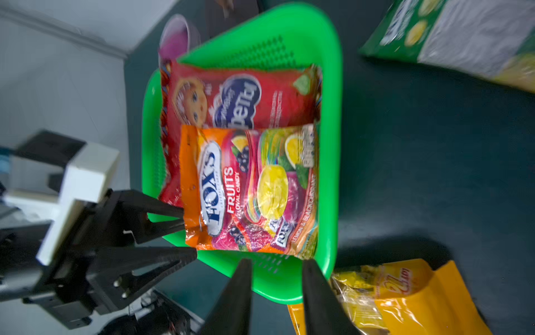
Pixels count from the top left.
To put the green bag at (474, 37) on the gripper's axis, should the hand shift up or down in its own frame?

Up

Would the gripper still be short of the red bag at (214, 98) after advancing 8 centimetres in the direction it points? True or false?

True

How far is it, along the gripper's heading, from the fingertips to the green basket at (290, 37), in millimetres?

163 millimetres

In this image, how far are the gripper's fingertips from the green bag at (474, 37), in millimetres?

232 millimetres

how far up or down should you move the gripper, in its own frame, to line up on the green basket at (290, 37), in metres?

0.110 metres up

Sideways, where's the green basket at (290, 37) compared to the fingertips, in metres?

0.017 metres to the right

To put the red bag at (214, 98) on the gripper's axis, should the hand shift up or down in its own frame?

Up

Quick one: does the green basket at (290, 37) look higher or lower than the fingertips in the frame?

Higher

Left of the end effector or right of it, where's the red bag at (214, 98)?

Left

